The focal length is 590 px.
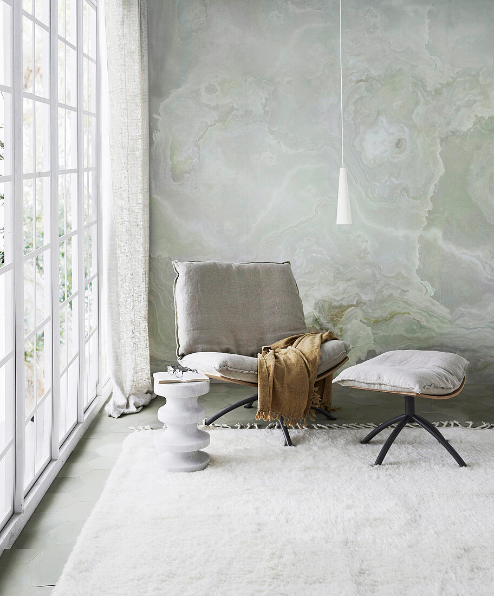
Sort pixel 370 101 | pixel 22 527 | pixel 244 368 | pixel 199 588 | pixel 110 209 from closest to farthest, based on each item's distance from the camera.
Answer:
pixel 199 588
pixel 22 527
pixel 244 368
pixel 110 209
pixel 370 101

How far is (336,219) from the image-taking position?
167 inches

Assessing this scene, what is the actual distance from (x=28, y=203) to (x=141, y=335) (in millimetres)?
1499

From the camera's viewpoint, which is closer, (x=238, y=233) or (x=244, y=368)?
(x=244, y=368)

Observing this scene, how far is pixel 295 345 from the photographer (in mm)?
3336

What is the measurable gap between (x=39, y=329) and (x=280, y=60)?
264 centimetres

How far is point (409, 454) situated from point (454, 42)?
288 centimetres

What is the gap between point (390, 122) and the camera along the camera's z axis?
4.15m

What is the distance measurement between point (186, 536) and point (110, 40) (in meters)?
2.75

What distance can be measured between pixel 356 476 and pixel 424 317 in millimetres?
1916

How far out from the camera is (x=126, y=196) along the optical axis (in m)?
3.61

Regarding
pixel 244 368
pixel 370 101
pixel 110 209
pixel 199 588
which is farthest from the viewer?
pixel 370 101

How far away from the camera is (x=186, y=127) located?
416 centimetres

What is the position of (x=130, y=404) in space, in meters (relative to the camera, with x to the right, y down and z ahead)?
(-0.71, 0.65, 3.61)

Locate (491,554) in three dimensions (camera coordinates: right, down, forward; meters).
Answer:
(0.85, 0.89, 2.04)

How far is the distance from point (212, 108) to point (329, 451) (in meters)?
2.51

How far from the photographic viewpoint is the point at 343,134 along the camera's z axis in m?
4.11

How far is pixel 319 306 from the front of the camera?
4.30 meters

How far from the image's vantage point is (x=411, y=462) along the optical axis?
2822mm

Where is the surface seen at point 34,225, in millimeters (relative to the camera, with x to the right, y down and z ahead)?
(-903, -309, 2498)

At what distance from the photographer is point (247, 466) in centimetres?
280

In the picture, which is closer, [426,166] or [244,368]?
[244,368]

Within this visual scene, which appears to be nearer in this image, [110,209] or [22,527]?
[22,527]
